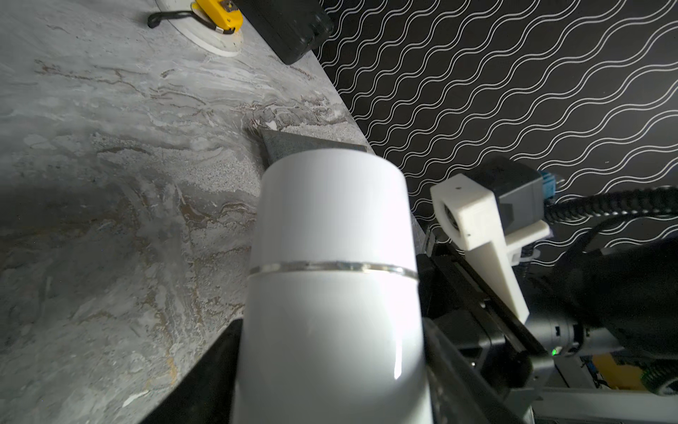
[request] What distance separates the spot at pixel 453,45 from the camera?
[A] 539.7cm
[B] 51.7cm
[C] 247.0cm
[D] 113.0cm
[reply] [B] 51.7cm
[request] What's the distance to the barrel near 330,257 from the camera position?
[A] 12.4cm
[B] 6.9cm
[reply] [B] 6.9cm
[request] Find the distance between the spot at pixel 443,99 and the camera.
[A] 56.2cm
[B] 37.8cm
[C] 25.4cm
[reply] [A] 56.2cm
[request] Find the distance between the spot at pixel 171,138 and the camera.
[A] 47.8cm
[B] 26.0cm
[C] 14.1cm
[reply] [B] 26.0cm
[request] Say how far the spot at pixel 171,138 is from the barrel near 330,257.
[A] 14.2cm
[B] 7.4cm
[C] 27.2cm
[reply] [C] 27.2cm
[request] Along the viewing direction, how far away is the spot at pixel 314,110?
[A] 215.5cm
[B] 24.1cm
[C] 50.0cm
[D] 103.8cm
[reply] [C] 50.0cm
